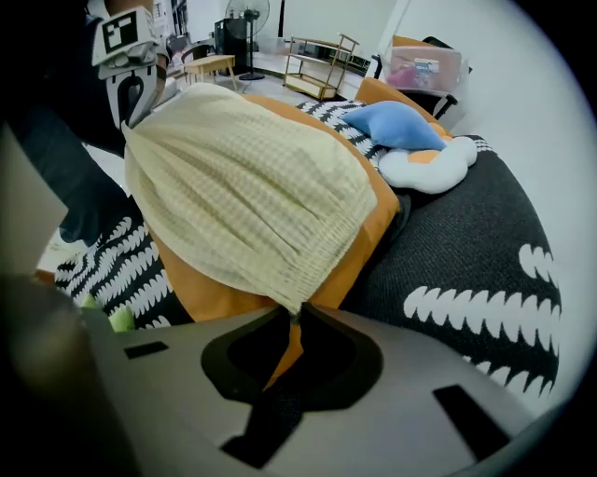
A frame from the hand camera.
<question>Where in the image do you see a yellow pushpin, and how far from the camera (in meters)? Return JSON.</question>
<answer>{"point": null, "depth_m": null}</answer>
<question>At which pixel can you see the blue plush, and how far away, in meters? Return JSON.</question>
<answer>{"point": [396, 124], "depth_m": 0.297}</answer>
<question>Say the depth of the spot at column 177, row 293. I need it in meters. Return JSON.</question>
<answer>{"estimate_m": 0.113}</answer>
